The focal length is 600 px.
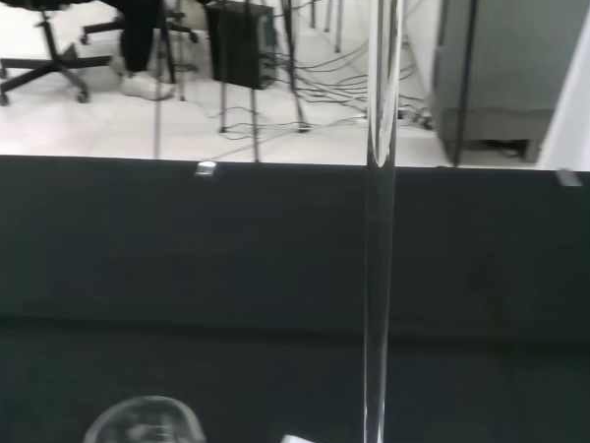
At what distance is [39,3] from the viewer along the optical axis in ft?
8.387

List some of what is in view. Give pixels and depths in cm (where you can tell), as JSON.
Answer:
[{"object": "black cloth", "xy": [229, 247], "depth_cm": 69.0}, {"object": "glass rod", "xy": [380, 227]}]

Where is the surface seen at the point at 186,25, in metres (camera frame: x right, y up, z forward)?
(-0.582, 1.055, 3.243)

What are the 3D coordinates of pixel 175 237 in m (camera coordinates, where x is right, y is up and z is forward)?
(-0.140, -0.019, 0.707)

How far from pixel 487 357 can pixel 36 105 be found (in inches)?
107.84

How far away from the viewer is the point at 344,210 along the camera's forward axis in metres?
0.755

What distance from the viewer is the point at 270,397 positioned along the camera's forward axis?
20.27 inches

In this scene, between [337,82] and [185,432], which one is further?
[337,82]

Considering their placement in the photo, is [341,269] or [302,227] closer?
[341,269]

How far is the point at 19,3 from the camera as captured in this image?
8.383 ft

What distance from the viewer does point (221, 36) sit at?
2.586 meters

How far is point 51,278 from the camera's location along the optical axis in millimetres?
649

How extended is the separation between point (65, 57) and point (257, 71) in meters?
1.097

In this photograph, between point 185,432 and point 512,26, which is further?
point 512,26

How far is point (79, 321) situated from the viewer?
1.946ft

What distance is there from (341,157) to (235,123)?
1.740ft

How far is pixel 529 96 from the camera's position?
2.163m

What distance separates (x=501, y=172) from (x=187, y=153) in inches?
68.92
